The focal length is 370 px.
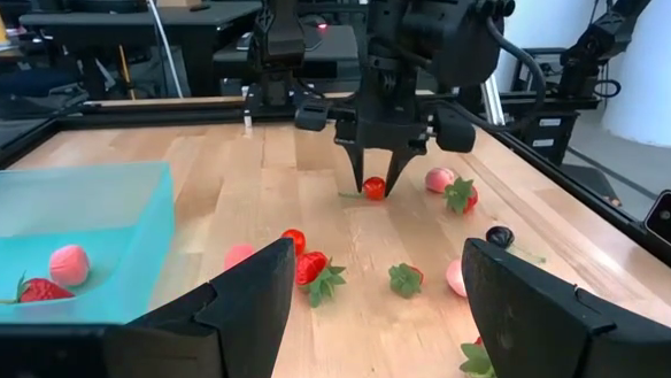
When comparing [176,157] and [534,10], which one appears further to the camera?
[534,10]

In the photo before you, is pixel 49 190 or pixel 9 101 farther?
pixel 9 101

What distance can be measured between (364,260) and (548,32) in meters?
3.670

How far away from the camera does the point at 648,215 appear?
0.353 meters

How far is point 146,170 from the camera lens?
0.369 metres

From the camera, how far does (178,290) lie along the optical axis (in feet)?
1.002

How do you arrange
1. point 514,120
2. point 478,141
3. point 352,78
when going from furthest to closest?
point 352,78
point 514,120
point 478,141

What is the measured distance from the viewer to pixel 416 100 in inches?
13.34

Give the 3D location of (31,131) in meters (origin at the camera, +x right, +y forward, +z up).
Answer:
(-0.464, 0.577, 0.088)

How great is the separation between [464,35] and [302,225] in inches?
9.10

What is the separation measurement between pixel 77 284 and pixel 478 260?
13.16 inches

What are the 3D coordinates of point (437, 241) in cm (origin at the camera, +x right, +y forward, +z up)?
(10.0, 36.2, -5.2)

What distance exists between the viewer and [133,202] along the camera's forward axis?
0.383 metres

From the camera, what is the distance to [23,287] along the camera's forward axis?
269mm

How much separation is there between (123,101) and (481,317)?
82.2 cm

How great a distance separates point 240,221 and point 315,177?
0.410 feet

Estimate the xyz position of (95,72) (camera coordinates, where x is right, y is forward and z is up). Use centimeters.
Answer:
(-133.9, 210.6, 65.0)

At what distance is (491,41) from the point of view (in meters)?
0.289

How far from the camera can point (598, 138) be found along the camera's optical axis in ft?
9.393

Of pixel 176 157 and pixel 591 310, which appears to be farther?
pixel 176 157

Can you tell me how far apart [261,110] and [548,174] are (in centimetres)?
46.7

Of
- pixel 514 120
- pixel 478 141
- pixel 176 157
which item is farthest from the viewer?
pixel 514 120

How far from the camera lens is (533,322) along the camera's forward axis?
0.070m
